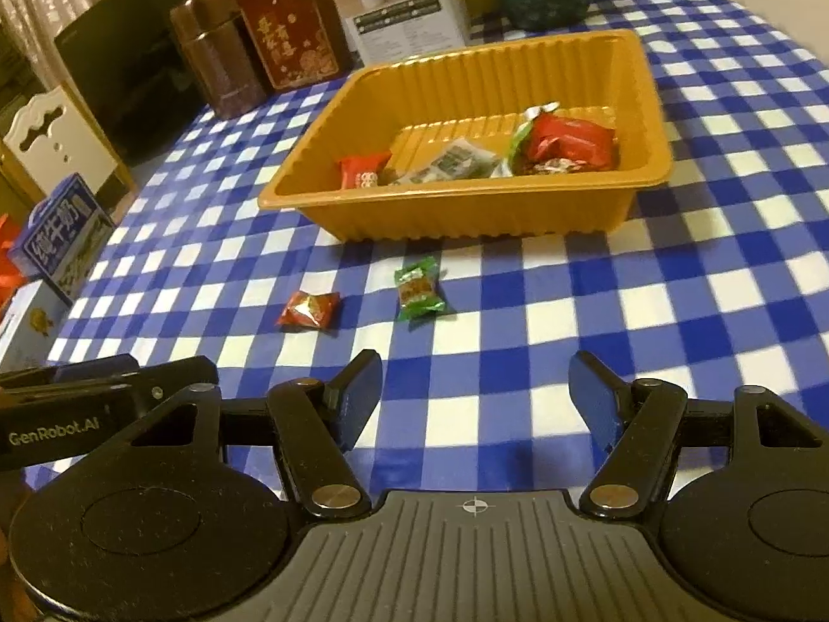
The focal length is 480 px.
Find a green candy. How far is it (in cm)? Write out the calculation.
Position in the image: (420, 294)
Opposite edges: (398, 294), (438, 285)
Span in the image = sqrt((438 - 398)^2 + (294 - 285)^2) = 41 px
True span ≈ 2.4 cm
Distance = focal length * true span / span in the image = 480 * 2.4 / 41 = 28.1 cm
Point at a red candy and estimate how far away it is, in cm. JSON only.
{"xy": [310, 309], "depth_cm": 29.0}
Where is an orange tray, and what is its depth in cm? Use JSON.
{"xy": [657, 125], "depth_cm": 25.9}
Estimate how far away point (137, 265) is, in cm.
40.6
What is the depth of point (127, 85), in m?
0.74
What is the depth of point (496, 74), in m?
0.41
